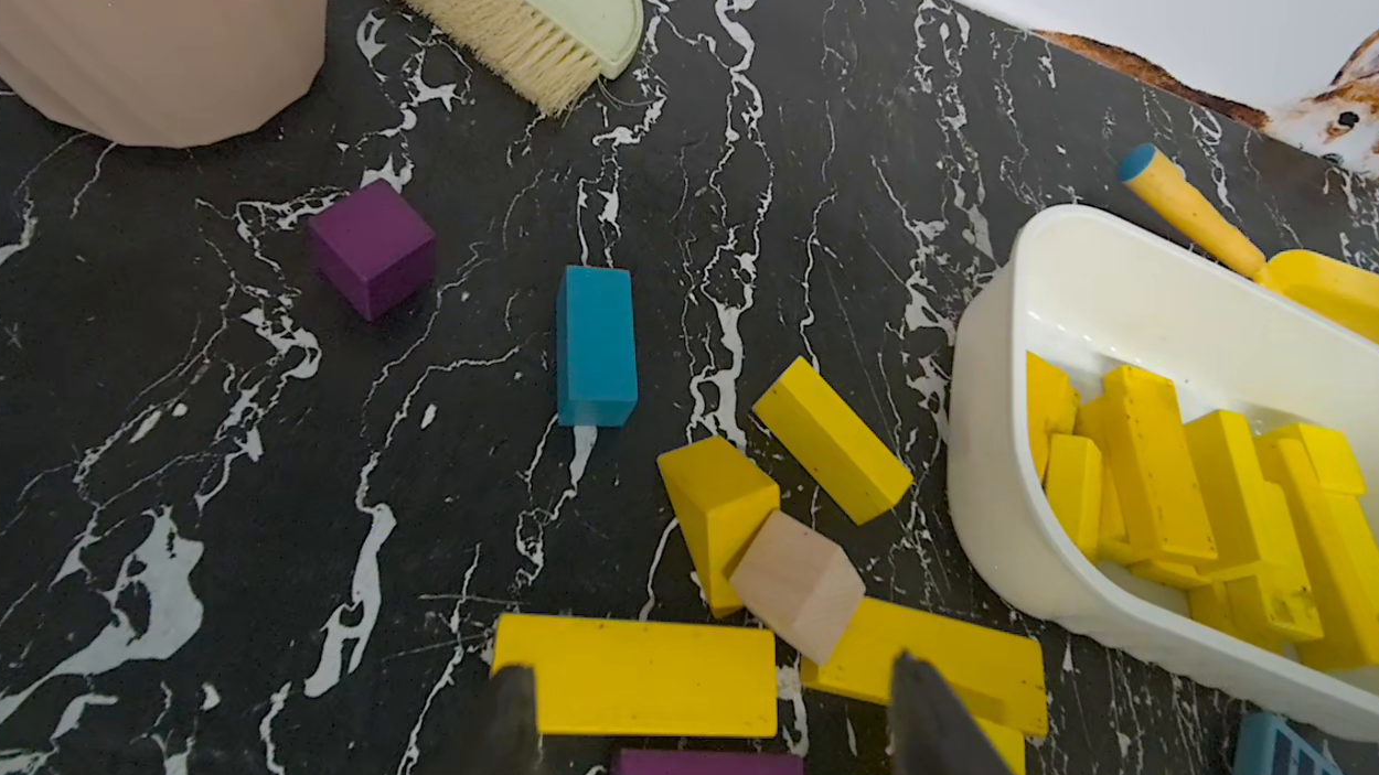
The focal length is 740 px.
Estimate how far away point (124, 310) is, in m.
0.244
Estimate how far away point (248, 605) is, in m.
0.217
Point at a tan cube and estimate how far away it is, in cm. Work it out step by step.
Pixel: (797, 582)
Edges: (747, 550), (851, 619)
Size in pixels = √((851 - 747)² + (619 - 550)²) = 125 px
Physical size ≈ 3.9 cm
Distance = focal length × physical size / size in pixels = 740 × 3.9 / 125 = 23.1 cm
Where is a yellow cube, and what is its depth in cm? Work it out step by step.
Pixel: (812, 421)
Edges: (775, 381), (890, 506)
Size in pixels = √((890 - 775)² + (506 - 381)²) = 170 px
Physical size ≈ 5.9 cm
Distance = focal length × physical size / size in pixels = 740 × 5.9 / 170 = 25.7 cm
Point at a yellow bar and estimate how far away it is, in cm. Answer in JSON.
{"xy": [628, 678], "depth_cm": 22.7}
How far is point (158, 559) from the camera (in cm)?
21.6
